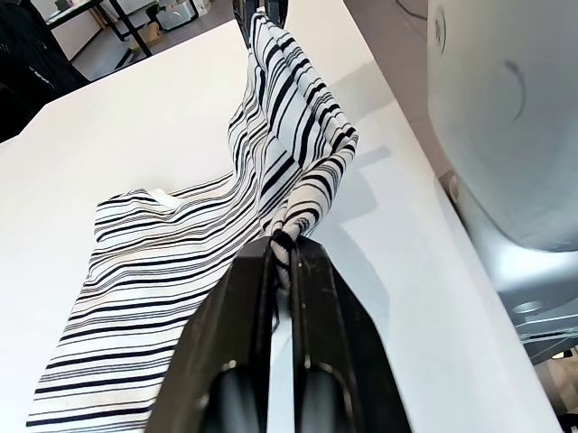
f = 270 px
Input: Tell me how far into the scene the spot at pixel (69,385) sits, measured from the camera. Reply in plain English.
Output: Relative to the camera, the spot at pixel (69,385) sits at a depth of 18.9 centimetres.
Input: Which is the far one, the spot at pixel (508,225) or the spot at pixel (430,225)? Reply in plain English.
Output: Comparing how far the spot at pixel (508,225) and the spot at pixel (430,225) are from the camera, the farther is the spot at pixel (430,225).
Input: Which has more distance from the camera: the spot at pixel (294,273) or the spot at pixel (97,306)? Reply in plain English.
Output: Between the spot at pixel (294,273) and the spot at pixel (97,306), the one that lies farther from the camera is the spot at pixel (97,306).
Input: Of the two, the spot at pixel (470,333) and the spot at pixel (34,126), which one is farther back? Reply in plain English.
Output: Comparing how far the spot at pixel (470,333) and the spot at pixel (34,126) are from the camera, the farther is the spot at pixel (34,126).
